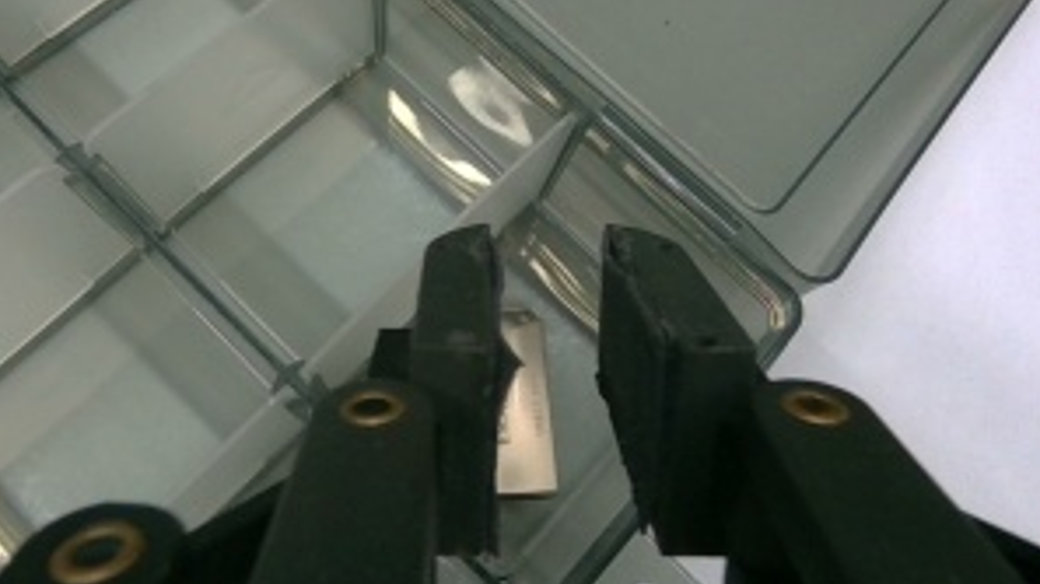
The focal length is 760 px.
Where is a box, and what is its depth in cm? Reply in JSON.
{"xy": [250, 89], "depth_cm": 13.9}
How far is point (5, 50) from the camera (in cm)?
15.3
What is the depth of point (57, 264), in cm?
13.1
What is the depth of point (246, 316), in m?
0.150
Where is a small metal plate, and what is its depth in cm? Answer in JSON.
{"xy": [530, 410], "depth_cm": 14.4}
